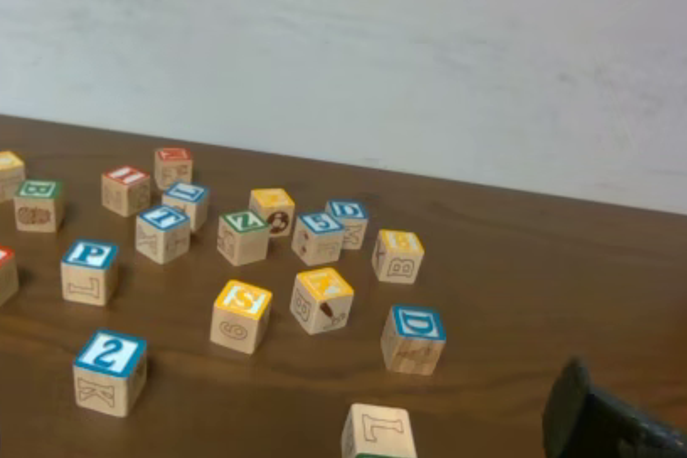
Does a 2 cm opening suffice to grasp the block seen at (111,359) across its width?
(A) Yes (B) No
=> (B) No
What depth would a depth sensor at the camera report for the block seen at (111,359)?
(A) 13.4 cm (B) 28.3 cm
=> (B) 28.3 cm
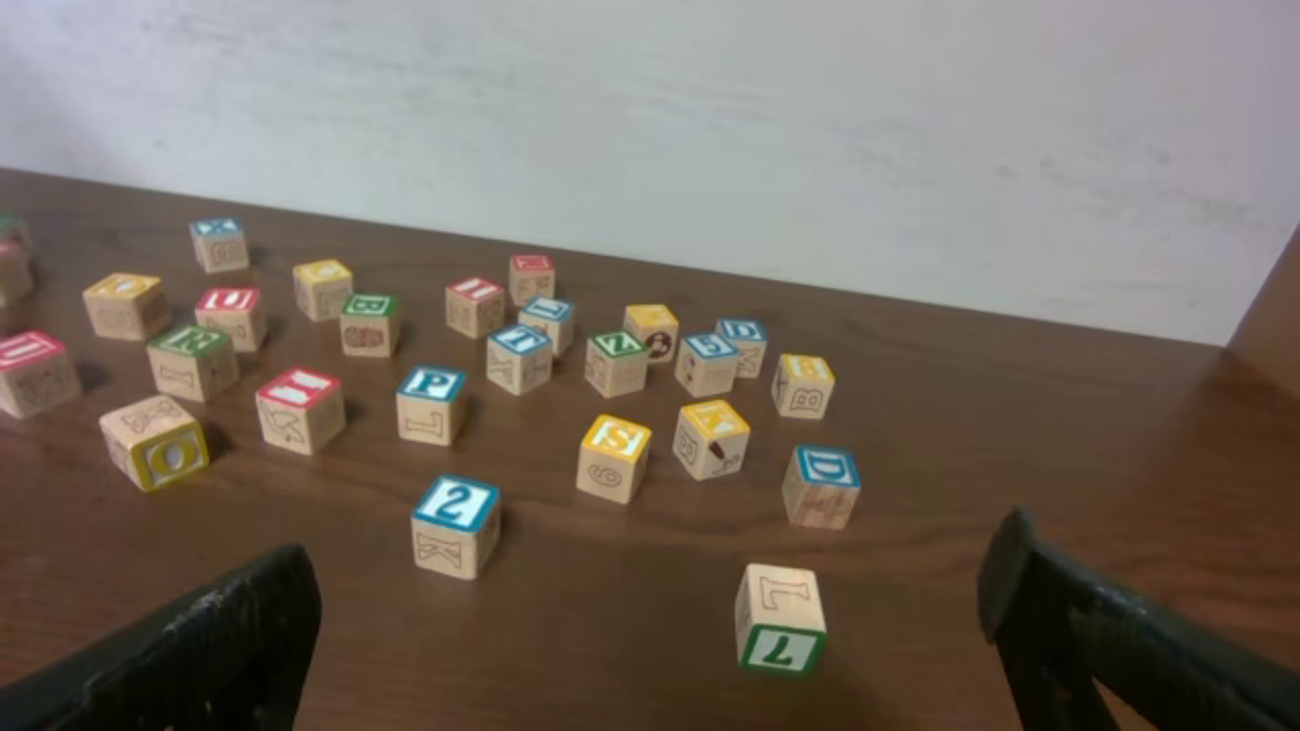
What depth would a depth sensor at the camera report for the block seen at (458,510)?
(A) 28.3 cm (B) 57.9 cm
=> (A) 28.3 cm
